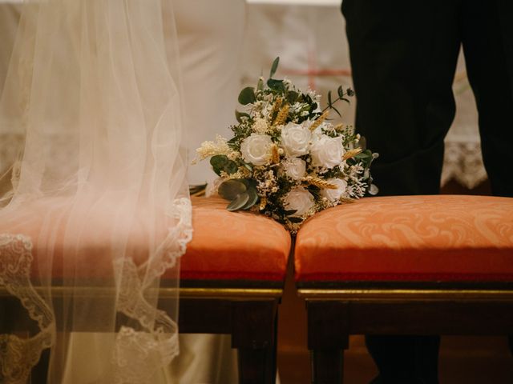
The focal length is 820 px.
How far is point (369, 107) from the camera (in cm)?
172.7
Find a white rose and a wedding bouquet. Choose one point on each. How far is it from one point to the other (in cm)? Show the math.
White rose: at (327, 151), depth: about 132.0 cm
Wedding bouquet: at (289, 155), depth: about 132.0 cm
Gap across the image: about 6.1 cm
Depth gap = 132.0 - 132.0 = 0.0 cm
Distance = sqrt(gap across the image^2 + depth gap^2) = sqrt(6.1^2 + 0.0^2) = 6.1 cm
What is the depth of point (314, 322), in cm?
119.9
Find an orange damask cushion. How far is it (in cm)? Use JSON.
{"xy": [234, 245], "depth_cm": 117.3}
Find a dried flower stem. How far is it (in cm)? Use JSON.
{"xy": [320, 182], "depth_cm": 132.6}
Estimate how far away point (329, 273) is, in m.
1.191
